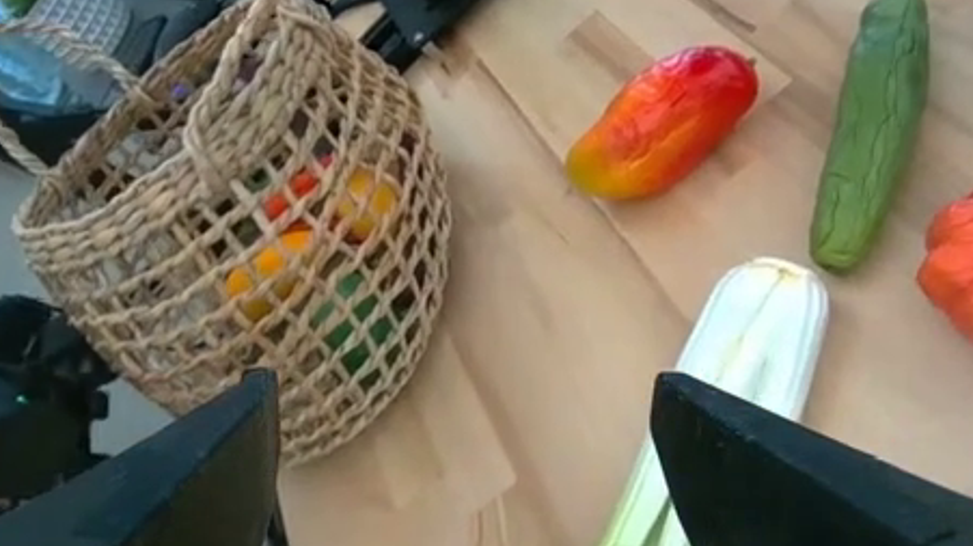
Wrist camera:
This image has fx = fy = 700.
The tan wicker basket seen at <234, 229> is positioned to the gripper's left.
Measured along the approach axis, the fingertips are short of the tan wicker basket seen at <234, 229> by 30.7 centimetres.
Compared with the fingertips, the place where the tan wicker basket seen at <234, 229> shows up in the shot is higher.
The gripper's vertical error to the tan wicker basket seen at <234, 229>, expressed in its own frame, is 6.4 centimetres down.
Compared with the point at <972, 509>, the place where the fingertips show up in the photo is higher.
